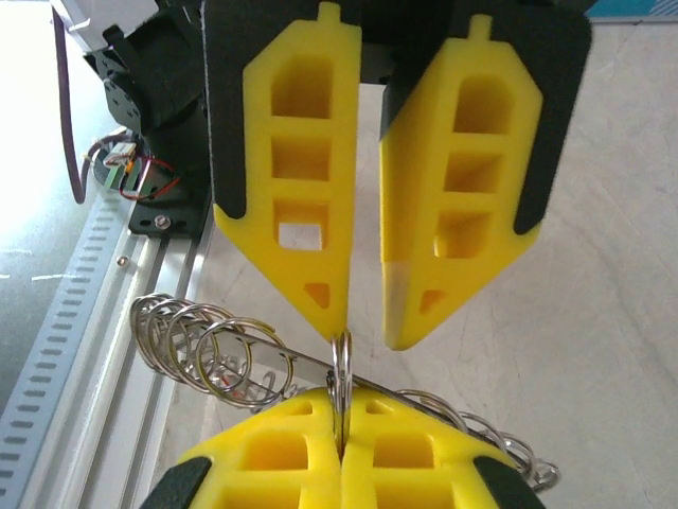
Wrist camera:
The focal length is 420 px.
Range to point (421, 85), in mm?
86 mm.
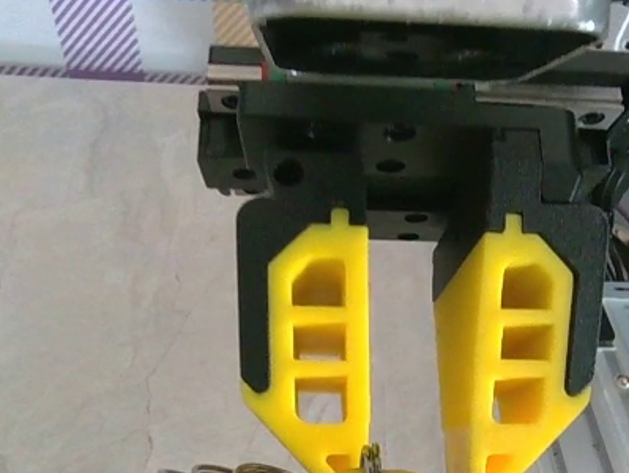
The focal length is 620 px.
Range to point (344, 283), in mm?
124 mm.
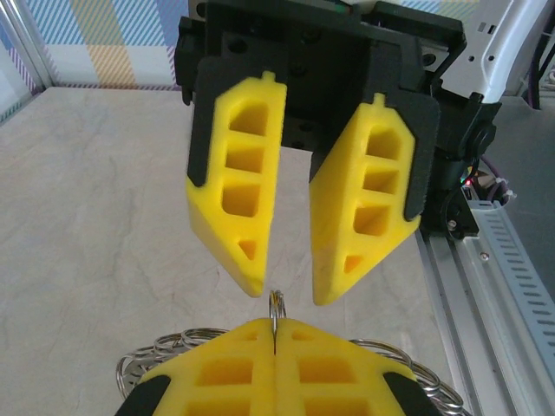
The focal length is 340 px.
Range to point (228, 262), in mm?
98 mm.
